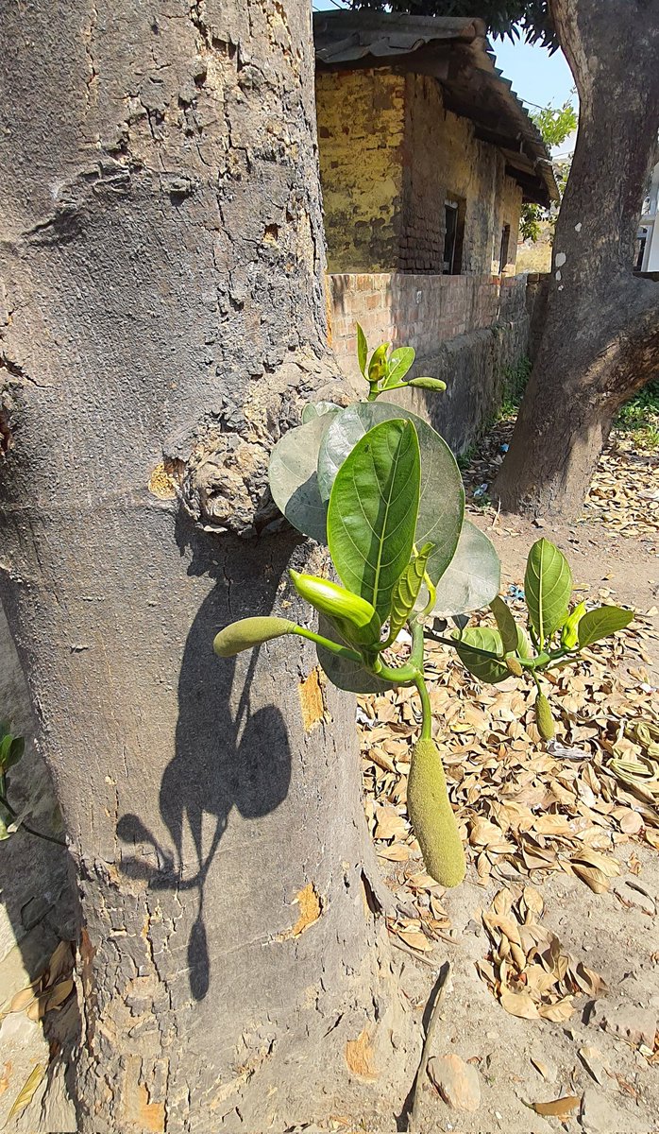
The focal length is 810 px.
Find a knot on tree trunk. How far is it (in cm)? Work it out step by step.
Position in the image: (247, 448)
Edges: (193, 518), (315, 357)
Size in pixels = √((315 − 193)² + (518 − 357)²) = 202 px
True size ≈ 14.2 cm
Depth = focal length × true size ÷ size in pixels = 810 × 14.2 ÷ 202 = 56.9 cm
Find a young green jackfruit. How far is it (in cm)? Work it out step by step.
Position in the image: (433, 816)
Edges: (418, 741), (448, 884)
Size in pixels = √((448 − 418)² + (884 − 741)²) = 146 px
True size ≈ 8.0 cm
Depth = focal length × true size ÷ size in pixels = 810 × 8.0 ÷ 146 = 44.4 cm
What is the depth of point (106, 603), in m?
0.619
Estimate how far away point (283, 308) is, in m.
0.602
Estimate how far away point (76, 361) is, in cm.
55.8
